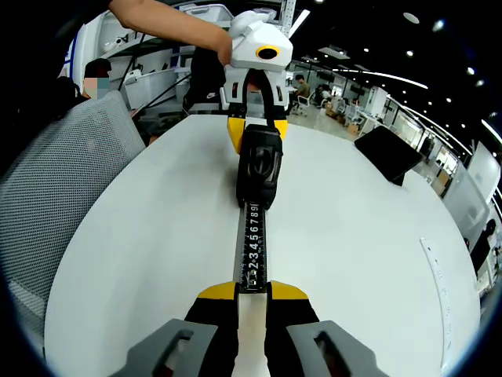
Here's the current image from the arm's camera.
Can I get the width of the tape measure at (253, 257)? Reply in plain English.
21 millimeters wide.
